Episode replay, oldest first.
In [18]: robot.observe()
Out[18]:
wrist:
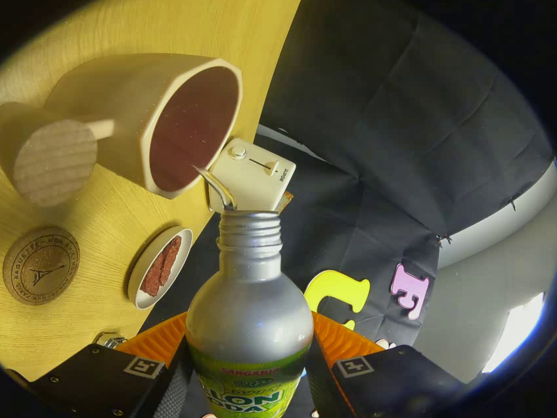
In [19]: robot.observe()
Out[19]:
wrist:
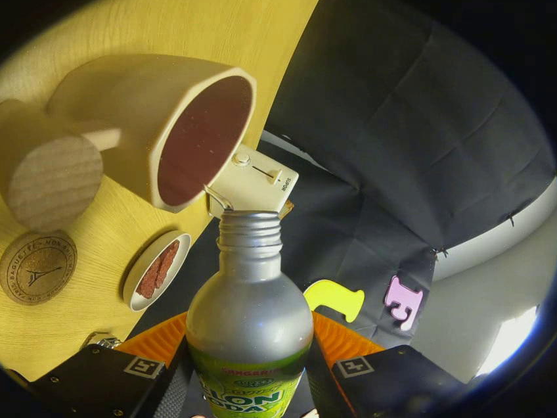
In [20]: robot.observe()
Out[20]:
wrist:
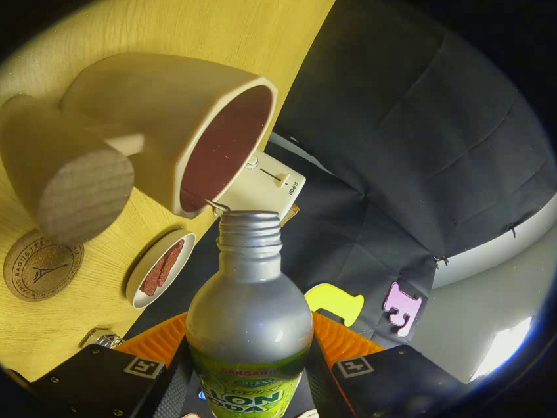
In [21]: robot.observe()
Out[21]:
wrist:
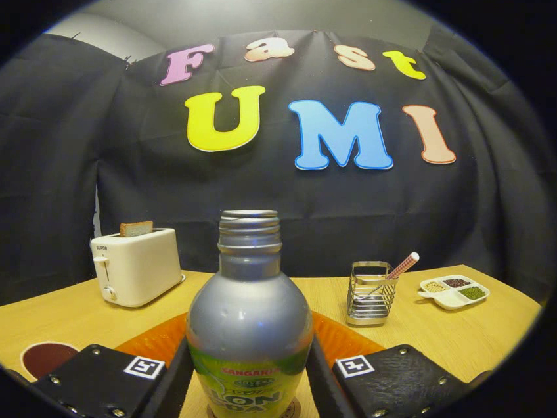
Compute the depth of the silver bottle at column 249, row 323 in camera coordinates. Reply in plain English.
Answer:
I'd say 3.0 inches.
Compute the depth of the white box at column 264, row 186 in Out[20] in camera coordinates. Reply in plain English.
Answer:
Close to 15.6 inches.
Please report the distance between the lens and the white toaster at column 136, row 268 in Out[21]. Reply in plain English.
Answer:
About 12.8 inches.
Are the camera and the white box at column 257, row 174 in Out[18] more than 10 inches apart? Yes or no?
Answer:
yes
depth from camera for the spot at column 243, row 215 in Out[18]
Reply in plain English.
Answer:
Somewhere near 3.6 inches.
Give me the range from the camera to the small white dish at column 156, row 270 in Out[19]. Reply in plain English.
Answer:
11.3 inches or so.
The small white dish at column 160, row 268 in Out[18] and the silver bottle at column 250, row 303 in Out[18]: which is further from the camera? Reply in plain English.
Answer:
The small white dish sits farther back.
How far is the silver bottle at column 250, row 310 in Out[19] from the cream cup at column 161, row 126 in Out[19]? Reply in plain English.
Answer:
Straight line: 3.3 inches.
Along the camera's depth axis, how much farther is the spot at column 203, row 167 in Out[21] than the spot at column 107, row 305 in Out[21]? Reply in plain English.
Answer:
The spot at column 203, row 167 in Out[21] is farther by 14.9 inches.
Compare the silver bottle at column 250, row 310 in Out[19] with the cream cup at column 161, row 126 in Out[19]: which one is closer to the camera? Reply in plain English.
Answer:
Should be the cream cup.
